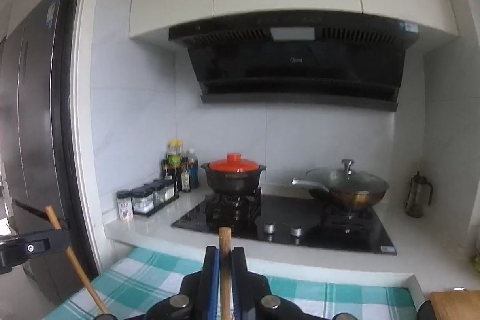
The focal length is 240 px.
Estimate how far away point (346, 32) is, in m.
0.609
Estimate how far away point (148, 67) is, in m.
0.964
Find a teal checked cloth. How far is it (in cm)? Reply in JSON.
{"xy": [144, 278], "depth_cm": 62.9}
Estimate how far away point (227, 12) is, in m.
0.656
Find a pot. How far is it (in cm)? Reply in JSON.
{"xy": [235, 176], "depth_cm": 85.7}
